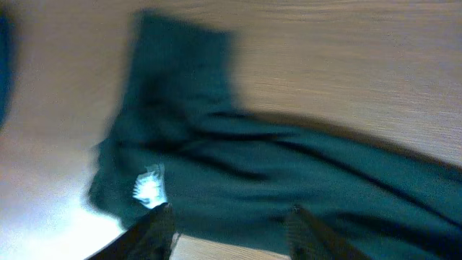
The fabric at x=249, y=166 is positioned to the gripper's right.
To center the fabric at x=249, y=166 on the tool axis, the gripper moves 0.8 in to the right and 2.3 in down.
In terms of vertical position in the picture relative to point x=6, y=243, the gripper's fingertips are further up.
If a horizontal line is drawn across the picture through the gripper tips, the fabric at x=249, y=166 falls above it.
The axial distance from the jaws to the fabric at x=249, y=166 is 4.8 in.
